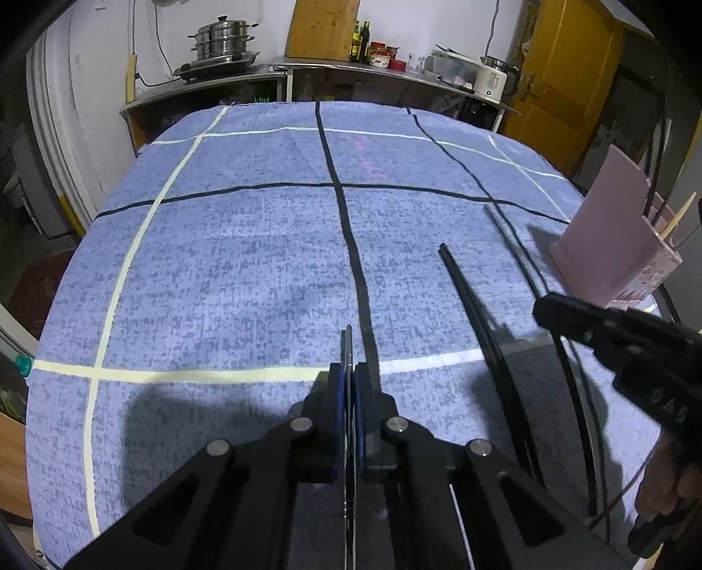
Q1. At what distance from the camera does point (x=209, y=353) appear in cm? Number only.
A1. 12.4

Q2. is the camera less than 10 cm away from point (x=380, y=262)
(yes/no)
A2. No.

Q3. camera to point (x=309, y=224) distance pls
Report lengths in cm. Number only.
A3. 18.5

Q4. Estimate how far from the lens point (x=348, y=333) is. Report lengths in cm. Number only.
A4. 13.8

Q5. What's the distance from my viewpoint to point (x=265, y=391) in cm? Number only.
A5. 11.9

